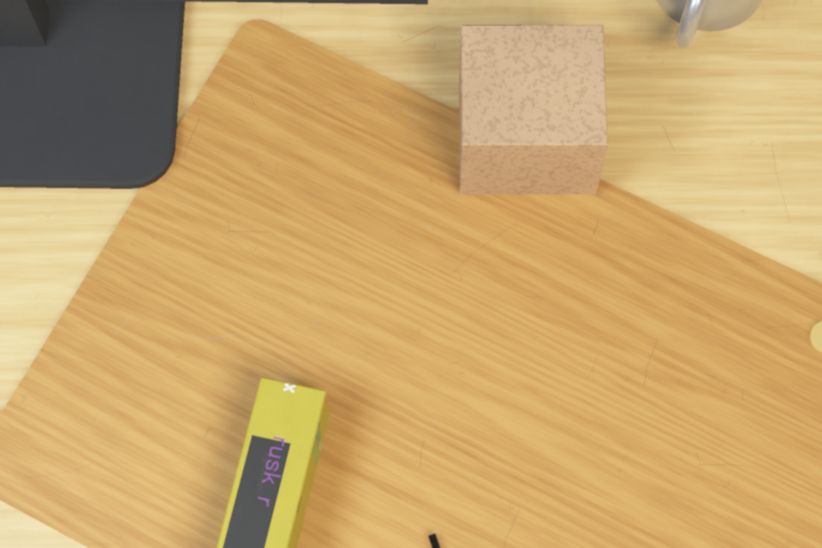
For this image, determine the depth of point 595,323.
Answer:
103.3 cm
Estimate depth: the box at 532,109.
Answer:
99.6 cm
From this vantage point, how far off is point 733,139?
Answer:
107.4 cm
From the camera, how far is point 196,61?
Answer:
109.4 cm
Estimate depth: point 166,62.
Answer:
108.0 cm
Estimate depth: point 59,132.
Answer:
106.5 cm
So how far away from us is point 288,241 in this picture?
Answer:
105.1 cm
